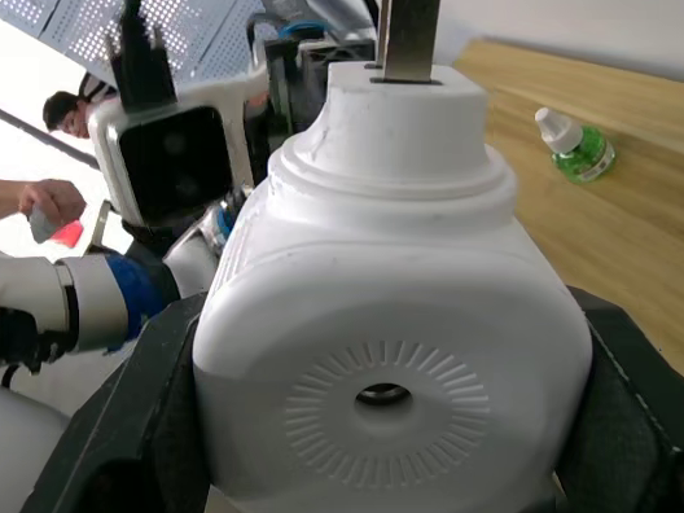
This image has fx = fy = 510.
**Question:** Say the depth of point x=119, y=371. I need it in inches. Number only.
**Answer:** 2.7

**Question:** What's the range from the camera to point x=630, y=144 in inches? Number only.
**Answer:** 18.0

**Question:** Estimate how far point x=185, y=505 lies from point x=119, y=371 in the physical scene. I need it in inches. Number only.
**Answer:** 0.8

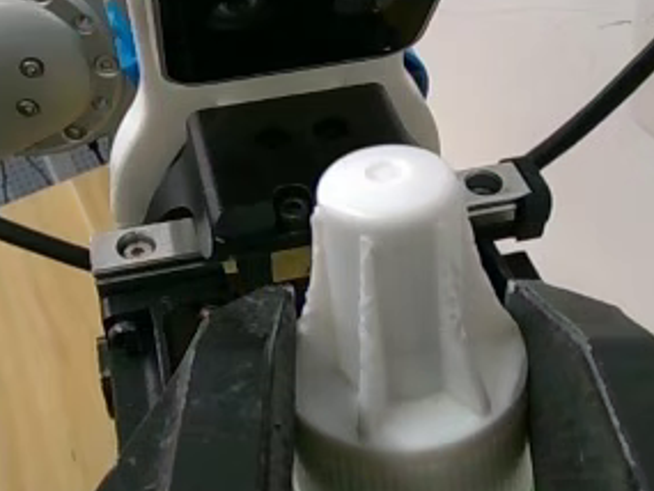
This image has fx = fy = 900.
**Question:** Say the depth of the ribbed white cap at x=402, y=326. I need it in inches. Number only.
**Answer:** 3.3

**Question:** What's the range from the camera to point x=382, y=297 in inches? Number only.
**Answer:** 3.3

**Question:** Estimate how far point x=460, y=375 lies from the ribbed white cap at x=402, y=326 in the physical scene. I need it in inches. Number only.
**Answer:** 0.3

